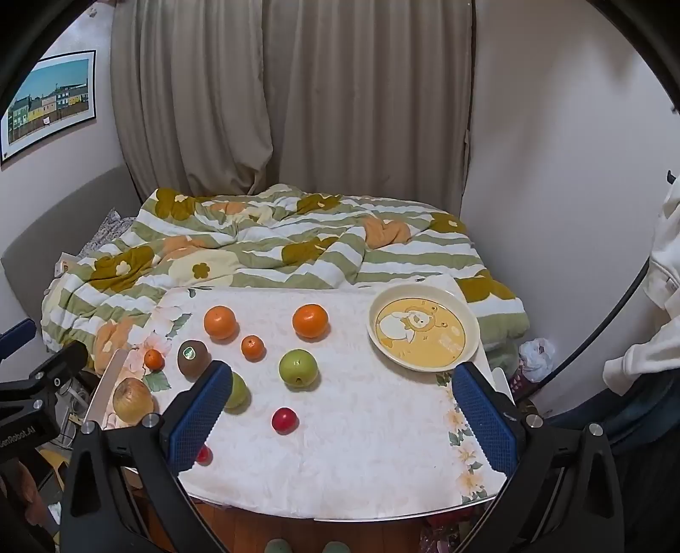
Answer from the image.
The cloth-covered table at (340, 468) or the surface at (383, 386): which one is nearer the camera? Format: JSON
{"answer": "cloth-covered table at (340, 468)"}
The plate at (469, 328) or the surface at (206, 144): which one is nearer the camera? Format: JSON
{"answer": "plate at (469, 328)"}
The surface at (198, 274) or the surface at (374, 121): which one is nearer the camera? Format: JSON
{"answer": "surface at (198, 274)"}
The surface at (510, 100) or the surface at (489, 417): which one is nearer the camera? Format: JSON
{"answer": "surface at (489, 417)"}
